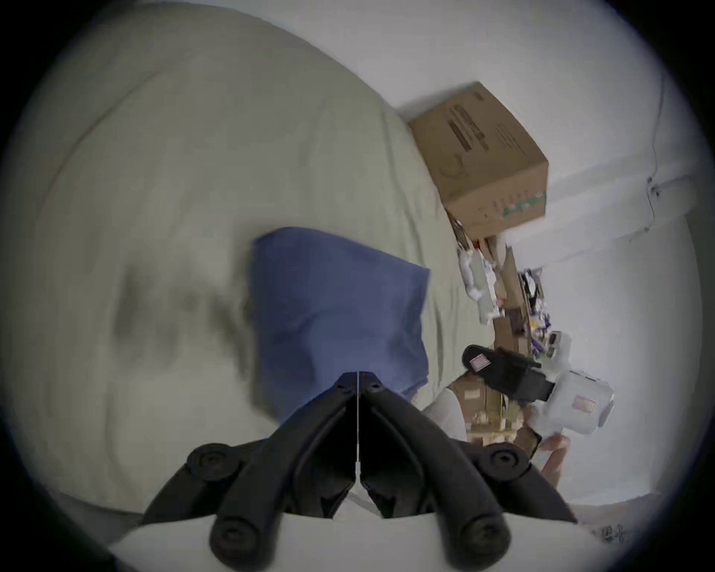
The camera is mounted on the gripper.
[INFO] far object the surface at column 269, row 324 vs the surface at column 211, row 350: surface at column 269, row 324
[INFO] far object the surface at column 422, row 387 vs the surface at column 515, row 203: surface at column 515, row 203
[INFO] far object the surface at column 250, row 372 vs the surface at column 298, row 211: surface at column 298, row 211
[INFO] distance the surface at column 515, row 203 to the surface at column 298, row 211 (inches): 38.9
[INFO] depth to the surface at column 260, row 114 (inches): 7.8
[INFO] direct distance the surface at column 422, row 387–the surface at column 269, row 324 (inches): 10.6
